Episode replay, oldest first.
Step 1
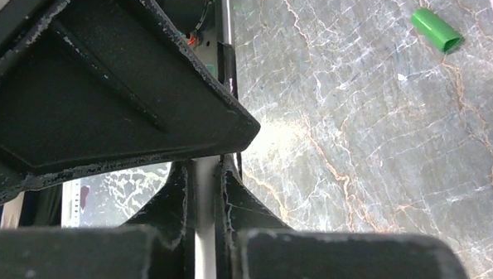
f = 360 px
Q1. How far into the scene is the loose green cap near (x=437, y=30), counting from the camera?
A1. 21.9 cm

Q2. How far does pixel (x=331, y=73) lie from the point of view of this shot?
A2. 28.4 cm

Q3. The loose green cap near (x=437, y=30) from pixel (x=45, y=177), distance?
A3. 22.2 cm

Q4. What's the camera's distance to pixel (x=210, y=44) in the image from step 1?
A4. 38.0 cm

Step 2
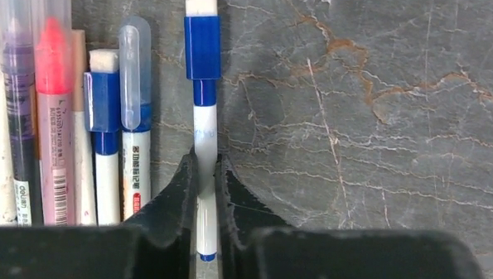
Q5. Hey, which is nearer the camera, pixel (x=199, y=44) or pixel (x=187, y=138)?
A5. pixel (x=199, y=44)

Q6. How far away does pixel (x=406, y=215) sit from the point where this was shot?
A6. 16.7 cm

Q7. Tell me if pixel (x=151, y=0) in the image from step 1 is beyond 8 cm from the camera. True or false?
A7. true

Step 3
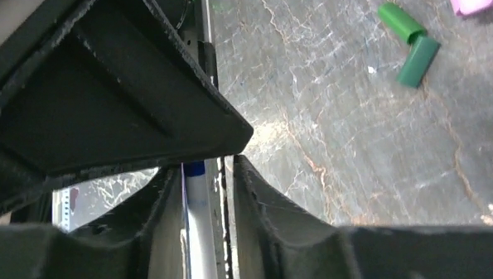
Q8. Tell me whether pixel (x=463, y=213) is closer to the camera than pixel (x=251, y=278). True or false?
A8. false

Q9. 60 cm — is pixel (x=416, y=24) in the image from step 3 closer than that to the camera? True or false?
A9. true

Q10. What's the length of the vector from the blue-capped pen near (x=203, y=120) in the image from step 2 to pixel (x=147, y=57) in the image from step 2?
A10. 3.2 cm

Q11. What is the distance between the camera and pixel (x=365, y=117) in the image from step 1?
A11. 26.1 cm

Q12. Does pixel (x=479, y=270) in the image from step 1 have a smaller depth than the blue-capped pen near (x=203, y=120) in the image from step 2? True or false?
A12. false

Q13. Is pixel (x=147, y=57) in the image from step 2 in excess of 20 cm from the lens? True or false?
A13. false

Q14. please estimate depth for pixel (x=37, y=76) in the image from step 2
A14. 11.7 cm

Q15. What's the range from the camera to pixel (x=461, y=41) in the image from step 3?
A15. 21.3 cm

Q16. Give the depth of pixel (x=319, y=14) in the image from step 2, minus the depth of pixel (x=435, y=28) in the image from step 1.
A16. -8.3 cm

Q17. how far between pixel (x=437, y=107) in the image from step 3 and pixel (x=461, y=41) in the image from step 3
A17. 3.9 cm

